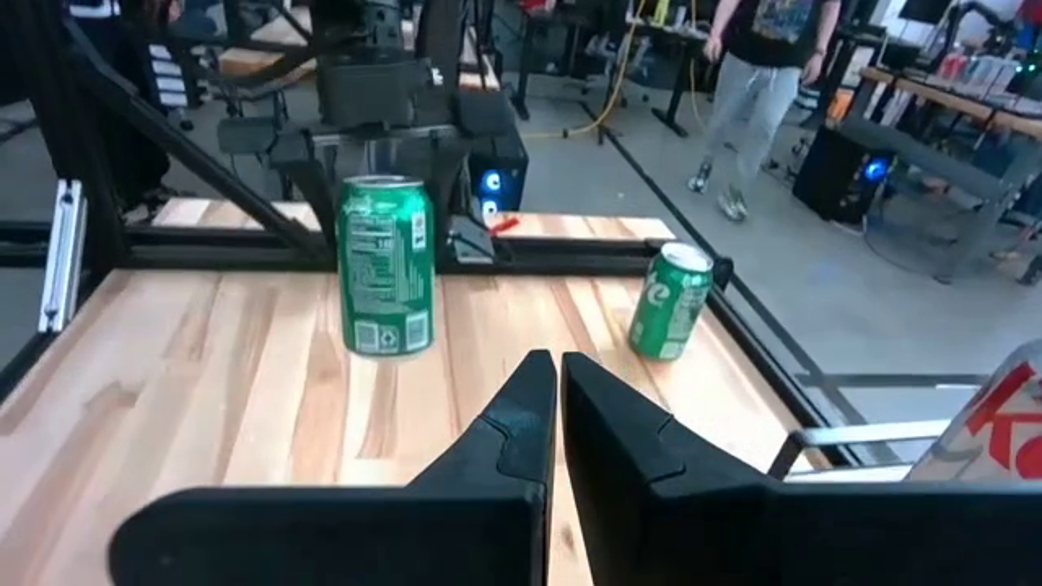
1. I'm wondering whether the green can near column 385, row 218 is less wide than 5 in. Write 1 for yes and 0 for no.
1
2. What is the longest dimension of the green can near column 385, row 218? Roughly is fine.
About 5 in.
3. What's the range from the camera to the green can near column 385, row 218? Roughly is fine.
About 13 in.
